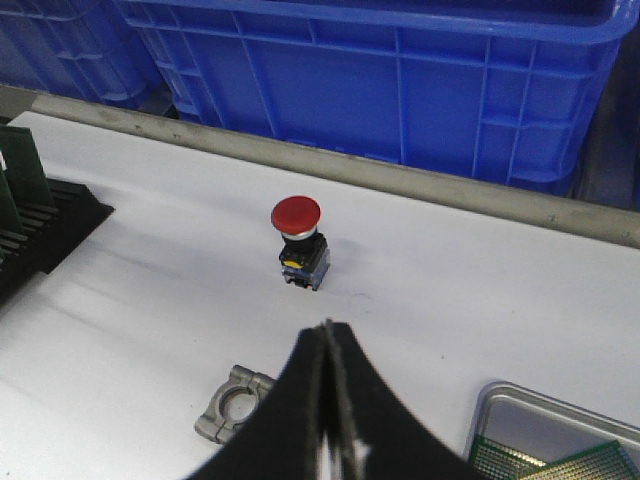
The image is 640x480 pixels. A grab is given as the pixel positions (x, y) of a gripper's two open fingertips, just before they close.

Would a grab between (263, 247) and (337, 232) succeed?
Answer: Yes

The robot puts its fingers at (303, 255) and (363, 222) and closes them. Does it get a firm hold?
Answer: No

